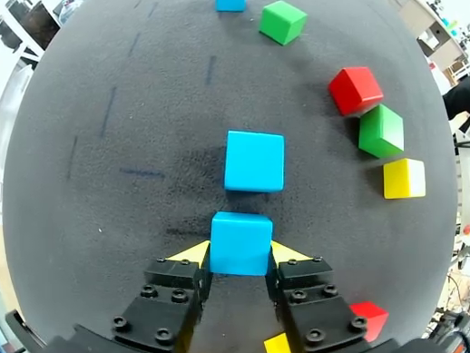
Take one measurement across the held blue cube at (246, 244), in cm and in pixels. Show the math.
Physical size ≈ 3.1 cm
Edges: (209, 241), (271, 247)
Apparent size = sqrt((271 - 209)^2 + (247 - 241)^2) = 62 px
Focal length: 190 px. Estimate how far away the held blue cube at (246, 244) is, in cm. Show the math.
Distance = focal length * physical size / apparent size = 190 * 3.1 / 62 = 9.5 cm
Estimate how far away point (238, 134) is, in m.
0.099
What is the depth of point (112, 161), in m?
0.121
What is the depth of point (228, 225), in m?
0.091
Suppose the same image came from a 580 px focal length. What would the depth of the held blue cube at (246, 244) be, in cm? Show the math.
Distance = focal length * physical size / apparent size = 580 * 3.1 / 62 = 29.0 cm
